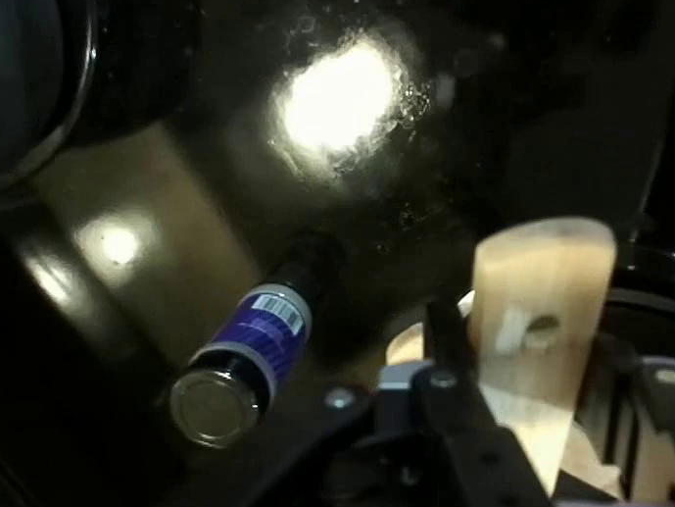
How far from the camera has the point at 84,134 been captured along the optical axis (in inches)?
17.12

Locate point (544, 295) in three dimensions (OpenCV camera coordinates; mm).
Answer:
(44, 9, 149)

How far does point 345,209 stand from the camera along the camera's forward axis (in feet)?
1.37

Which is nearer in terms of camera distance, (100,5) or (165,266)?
(100,5)

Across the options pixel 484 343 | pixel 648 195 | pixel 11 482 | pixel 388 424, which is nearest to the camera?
pixel 388 424

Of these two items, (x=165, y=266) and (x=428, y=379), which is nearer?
(x=428, y=379)

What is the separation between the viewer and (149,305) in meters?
0.47

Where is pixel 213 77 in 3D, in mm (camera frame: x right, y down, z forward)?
(-68, -97, 408)

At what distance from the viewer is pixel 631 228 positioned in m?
0.38

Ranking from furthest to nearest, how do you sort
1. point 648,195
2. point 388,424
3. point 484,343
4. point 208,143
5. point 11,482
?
point 11,482 > point 208,143 > point 648,195 > point 484,343 > point 388,424

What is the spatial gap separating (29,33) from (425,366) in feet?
1.01

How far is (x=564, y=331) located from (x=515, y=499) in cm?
7.3

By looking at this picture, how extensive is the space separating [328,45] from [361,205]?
3.50 inches

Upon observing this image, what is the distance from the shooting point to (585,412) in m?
0.16

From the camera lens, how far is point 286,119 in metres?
0.41

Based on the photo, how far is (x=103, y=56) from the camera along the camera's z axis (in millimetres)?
414

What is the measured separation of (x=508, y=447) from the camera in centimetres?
9.8

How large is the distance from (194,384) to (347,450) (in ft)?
0.77

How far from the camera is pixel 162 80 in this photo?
0.41 metres

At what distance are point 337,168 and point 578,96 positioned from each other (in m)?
0.14

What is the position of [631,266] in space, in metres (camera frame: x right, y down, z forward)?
(0.161, 0.007, 0.383)

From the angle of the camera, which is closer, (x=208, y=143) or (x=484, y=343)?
(x=484, y=343)

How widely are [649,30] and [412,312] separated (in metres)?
0.20
